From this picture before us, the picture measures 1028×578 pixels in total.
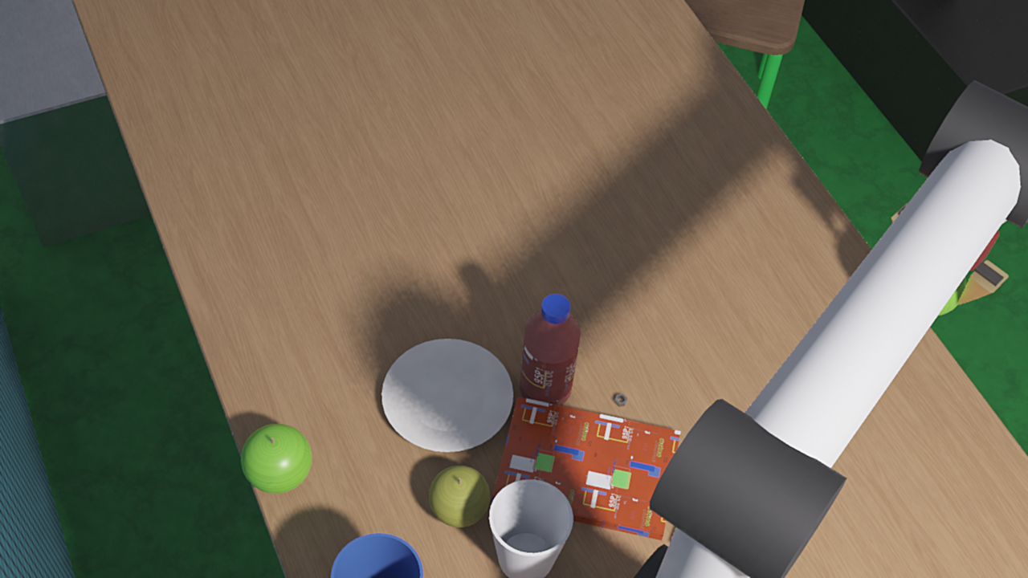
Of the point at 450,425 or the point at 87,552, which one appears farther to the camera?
the point at 87,552

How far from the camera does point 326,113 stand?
172.0 cm

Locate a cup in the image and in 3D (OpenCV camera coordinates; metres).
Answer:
[529, 527], at (0.017, 0.255, 1.369)

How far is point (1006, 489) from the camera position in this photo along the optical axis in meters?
1.44

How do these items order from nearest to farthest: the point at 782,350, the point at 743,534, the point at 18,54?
the point at 743,534 < the point at 782,350 < the point at 18,54

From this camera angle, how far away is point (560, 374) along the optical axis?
1.41 metres

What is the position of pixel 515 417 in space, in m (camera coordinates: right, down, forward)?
(0.001, 0.145, 1.445)

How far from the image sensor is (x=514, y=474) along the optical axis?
140.4cm

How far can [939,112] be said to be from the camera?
2.81m

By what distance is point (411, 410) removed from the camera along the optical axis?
1456 millimetres

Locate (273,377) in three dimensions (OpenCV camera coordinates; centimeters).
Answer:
(-27.8, 10.2, 147.9)

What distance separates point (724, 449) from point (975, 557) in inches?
23.12

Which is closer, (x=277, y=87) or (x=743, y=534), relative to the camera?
(x=743, y=534)

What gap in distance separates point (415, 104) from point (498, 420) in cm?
50.8

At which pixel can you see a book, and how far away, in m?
[590, 463], 1.416 m

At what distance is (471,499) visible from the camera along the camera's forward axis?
134.0cm

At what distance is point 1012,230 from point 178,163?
6.308 ft

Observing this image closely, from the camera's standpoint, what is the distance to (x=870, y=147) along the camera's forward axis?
9.661ft

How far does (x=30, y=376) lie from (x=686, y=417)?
1526 mm
